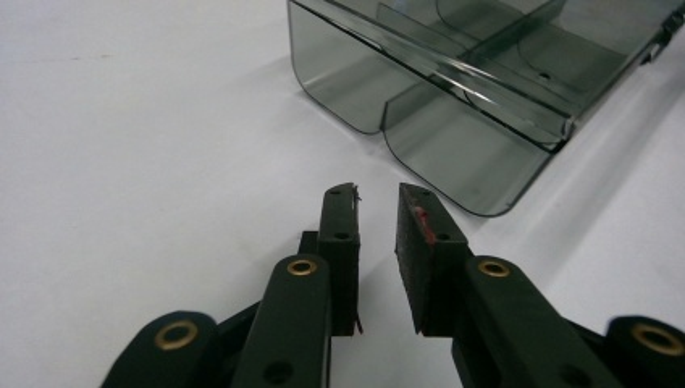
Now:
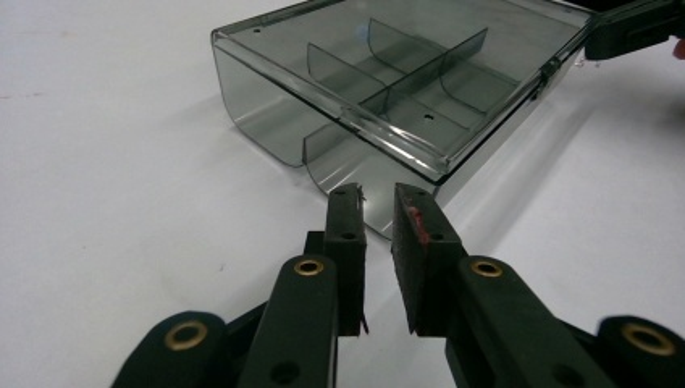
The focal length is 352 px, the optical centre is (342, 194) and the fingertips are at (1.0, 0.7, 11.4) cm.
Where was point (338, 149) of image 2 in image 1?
[422, 113]
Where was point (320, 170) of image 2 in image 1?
[399, 137]
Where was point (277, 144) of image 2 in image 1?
[351, 109]
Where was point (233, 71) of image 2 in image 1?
[309, 28]
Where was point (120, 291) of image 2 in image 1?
[200, 255]
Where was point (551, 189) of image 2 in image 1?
[647, 167]
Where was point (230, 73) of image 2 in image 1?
[304, 30]
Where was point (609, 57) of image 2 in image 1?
out of view
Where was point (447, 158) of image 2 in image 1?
[571, 119]
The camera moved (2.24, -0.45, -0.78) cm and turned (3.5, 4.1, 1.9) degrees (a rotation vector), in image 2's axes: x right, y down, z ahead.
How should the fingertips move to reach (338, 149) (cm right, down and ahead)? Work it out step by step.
In image 1: (422, 113)
Lens distortion: small
Without the rotation = (422, 113) rotated by (-3.5, -4.1, -1.9) degrees = (393, 134)
Parallax in x = 393 − 338 = 55 px
Pixels from centre = 393 − 342 = 51 px
Depth = (focal length × move right − pixels from centre × move ahead) / parallax = (352 × 2.24 − 51 × (-0.78)) / 55 = (788.48 − (-39.78)) / 55 = 828.26 / 55 = 15.1 cm
Right of the camera = (x − centre x) × depth / focal length = (338 − 342) × 15.1 / 352 = -0.2 cm
Down from the camera = (y − centre y) × depth / focal length = (149 − 194) × 15.1 / 352 = -1.9 cm
Offset = (right, down, depth) − fingertips = (-0.2, -1.9, 15.1) − (1.0, 0.7, 11.4) = (-1.2, -2.6, 3.7) cm
Would the fingertips close on that exact spot? no
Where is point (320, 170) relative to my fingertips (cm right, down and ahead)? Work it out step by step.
In image 1: (399, 137)
Lens distortion: small
Without the rotation = (399, 137) rotated by (-3.5, -4.1, -1.9) degrees = (372, 158)
Parallax in x = 372 − 320 = 52 px
Pixels from centre = 372 − 342 = 30 px
Depth = (focal length × move right − pixels from centre × move ahead) / parallax = (352 × 2.24 − 30 × (-0.78)) / 52 = (788.48 − (-23.4)) / 52 = 811.88 / 52 = 15.6 cm
Right of the camera = (x − centre x) × depth / focal length = (320 − 342) × 15.6 / 352 = -1.0 cm
Down from the camera = (y − centre y) × depth / focal length = (170 − 194) × 15.6 / 352 = -1.1 cm
Offset = (right, down, depth) − fingertips = (-1.0, -1.1, 15.6) − (1.0, 0.7, 11.4) = (-2.0, -1.8, 4.2) cm
Would the fingertips close on that exact spot? no
